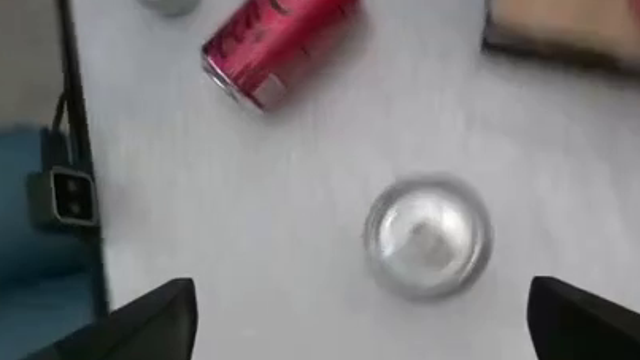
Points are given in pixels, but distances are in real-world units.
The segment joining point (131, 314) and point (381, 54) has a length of 0.352 meters.
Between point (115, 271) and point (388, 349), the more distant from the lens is point (115, 271).
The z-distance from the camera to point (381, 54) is 0.404 meters.
